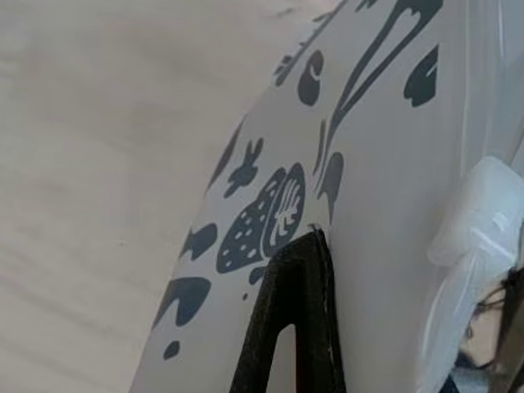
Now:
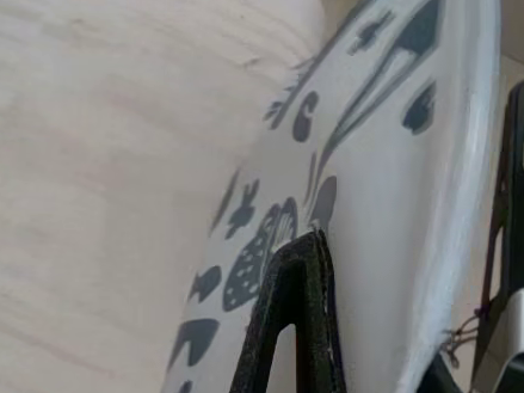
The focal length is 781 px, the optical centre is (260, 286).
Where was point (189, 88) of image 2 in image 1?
[218, 38]
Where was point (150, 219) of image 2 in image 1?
[177, 178]
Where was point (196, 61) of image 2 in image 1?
[226, 9]
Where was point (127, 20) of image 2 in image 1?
out of view
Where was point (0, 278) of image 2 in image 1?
[16, 238]
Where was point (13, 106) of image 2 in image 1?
[31, 52]
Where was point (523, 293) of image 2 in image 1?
out of view
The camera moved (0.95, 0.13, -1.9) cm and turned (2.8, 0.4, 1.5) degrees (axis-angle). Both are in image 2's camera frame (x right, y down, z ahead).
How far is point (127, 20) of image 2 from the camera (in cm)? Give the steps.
In image 1: out of view, so can't triangulate
Depth by eye: about 33.9 cm
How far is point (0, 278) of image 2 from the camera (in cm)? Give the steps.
In image 1: (16, 238)
Lens distortion: small
Corrected for the turn = (16, 238) rotated by (-2.8, -0.4, -1.5) degrees = (10, 283)
Disparity in x = 10 - 0 = 10 px
Pixels from centre = 10 - 260 = -250 px
Depth = (focal length * move right - pixels from centre * move ahead) / disparity = (781 * 0.95 - (-250) * (-1.9)) / 10 = (741.95 - 475) / 10 = 266.95 / 10 = 26.7 cm
